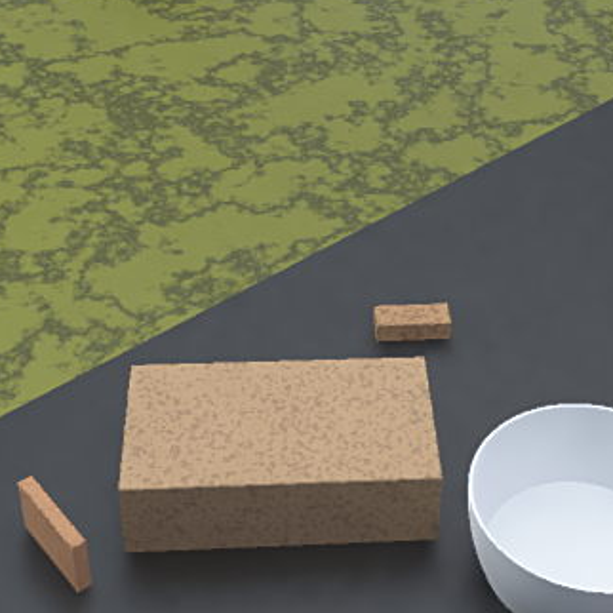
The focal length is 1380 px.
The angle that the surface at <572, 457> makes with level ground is 74 degrees.
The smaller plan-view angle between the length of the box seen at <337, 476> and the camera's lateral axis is 2 degrees.
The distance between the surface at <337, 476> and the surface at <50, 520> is 17.7 centimetres.
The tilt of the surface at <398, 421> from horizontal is 0 degrees.
